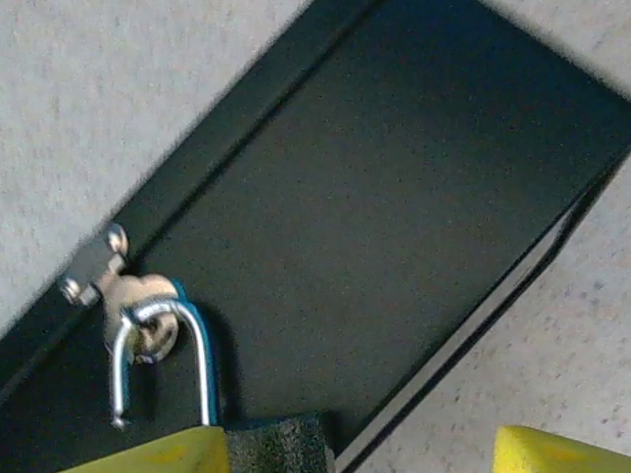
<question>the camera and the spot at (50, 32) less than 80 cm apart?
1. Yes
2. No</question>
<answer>1. Yes</answer>
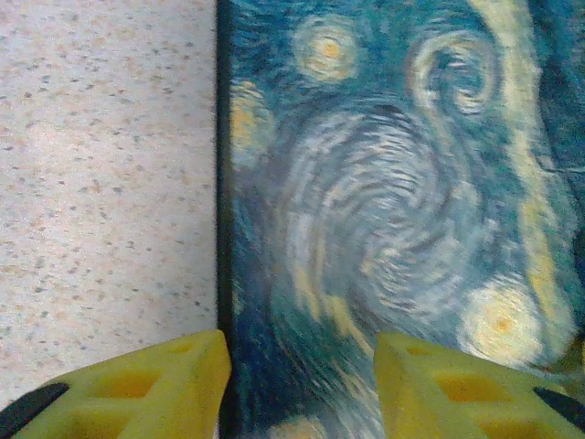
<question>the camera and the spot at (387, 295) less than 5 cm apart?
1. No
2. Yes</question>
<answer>1. No</answer>
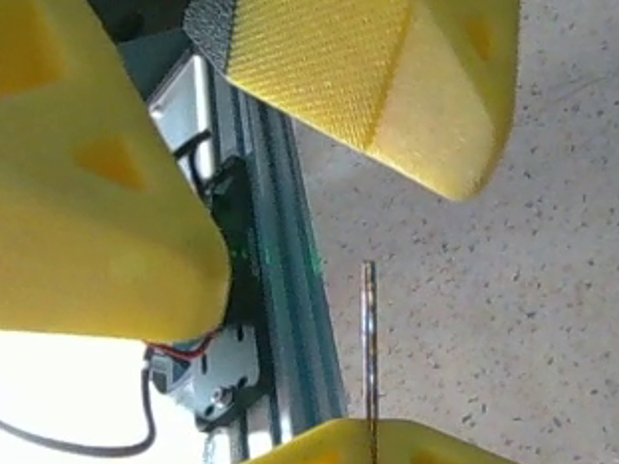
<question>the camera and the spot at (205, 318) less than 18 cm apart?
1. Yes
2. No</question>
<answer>1. Yes</answer>
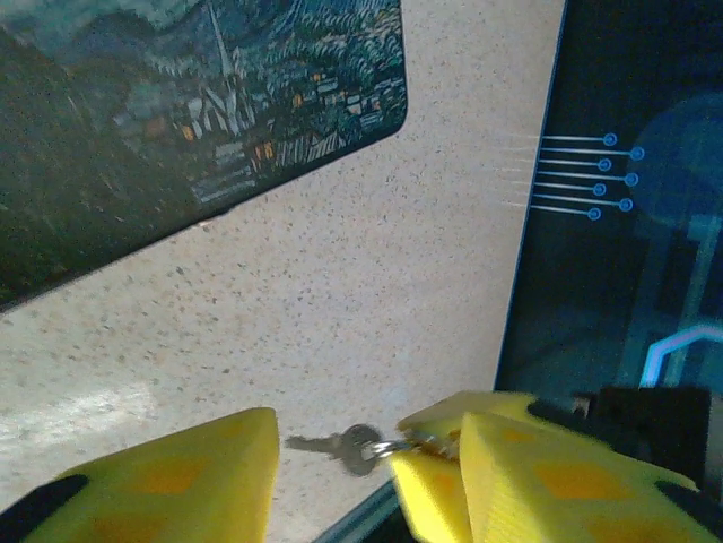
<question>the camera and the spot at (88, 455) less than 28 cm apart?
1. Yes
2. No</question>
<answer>1. Yes</answer>
